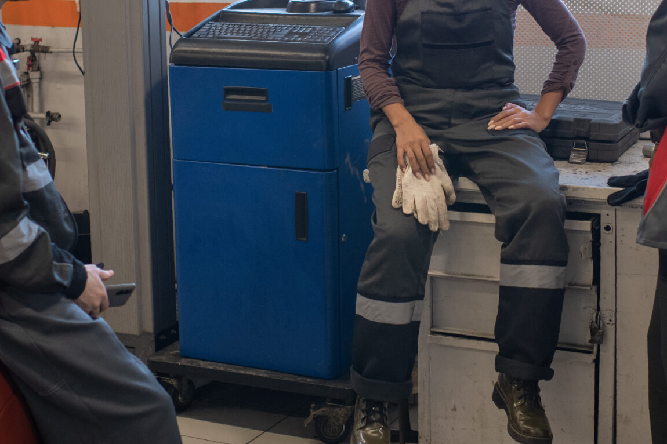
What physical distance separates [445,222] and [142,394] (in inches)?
39.7

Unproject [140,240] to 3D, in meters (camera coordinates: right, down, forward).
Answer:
(-0.61, 0.05, 3.74)

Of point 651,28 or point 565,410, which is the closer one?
point 651,28

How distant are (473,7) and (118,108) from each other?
1.22 m

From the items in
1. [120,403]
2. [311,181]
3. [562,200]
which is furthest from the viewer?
[311,181]

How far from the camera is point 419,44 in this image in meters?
3.09

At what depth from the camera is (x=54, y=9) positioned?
4.64m

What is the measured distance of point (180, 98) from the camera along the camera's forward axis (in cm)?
350

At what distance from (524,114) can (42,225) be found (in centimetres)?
136

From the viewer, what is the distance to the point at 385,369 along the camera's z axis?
3.00 m

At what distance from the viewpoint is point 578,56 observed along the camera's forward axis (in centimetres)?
313

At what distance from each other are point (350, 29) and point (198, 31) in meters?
0.47

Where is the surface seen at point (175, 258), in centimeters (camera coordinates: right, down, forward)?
(-50, 11, 379)

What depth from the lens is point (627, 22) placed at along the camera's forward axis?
3589 mm

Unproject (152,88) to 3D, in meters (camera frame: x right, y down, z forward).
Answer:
(-0.56, -0.41, 3.66)

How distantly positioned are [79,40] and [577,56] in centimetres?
224

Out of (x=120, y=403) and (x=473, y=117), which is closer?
(x=120, y=403)

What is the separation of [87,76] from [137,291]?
27.3 inches

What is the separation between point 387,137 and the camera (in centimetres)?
308

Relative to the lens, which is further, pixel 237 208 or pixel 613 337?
pixel 237 208

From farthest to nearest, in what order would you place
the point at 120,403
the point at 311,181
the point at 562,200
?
the point at 311,181
the point at 562,200
the point at 120,403

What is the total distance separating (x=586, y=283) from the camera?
2.90m

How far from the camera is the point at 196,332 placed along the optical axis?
3639mm
